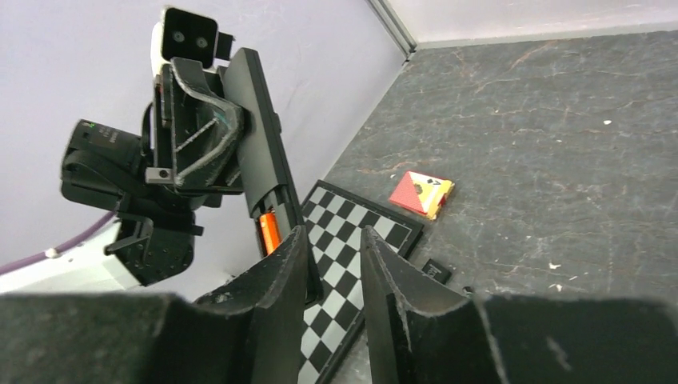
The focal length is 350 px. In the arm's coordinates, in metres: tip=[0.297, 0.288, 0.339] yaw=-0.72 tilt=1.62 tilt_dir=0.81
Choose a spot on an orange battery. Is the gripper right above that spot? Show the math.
Orange battery: at (267, 219)
Spot straight below the gripper: below the picture
Error right in the picture ≈ -0.039 m
Error up in the picture ≈ 0.022 m
Picture right, in the arm's axes = (cos(yaw), sin(yaw)) = (cos(-0.72), sin(-0.72)) = (0.752, -0.659)
Picture up, in the arm's axes = (-sin(yaw), cos(yaw)) = (0.659, 0.752)
Move = error right * picture right + error up * picture up = -0.039 * (0.752, -0.659) + 0.022 * (0.659, 0.752) = (-0.015, 0.042) m
New position = tip + move = (0.297, 0.288) + (-0.015, 0.042) = (0.282, 0.330) m
Distance to move = sqrt((-0.015)^2 + 0.042^2) = 0.045 m
Lined up (within 0.02 m)? 0.045 >= 0.02, so no
